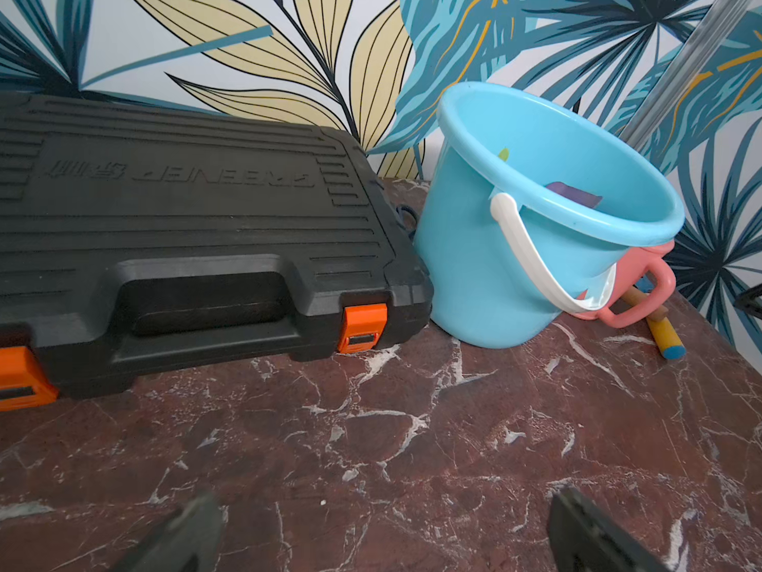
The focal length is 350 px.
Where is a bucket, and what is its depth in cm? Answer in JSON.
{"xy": [516, 249], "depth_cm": 23.8}
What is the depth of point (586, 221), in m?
0.22
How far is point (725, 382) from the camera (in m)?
0.47
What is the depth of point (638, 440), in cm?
36.1
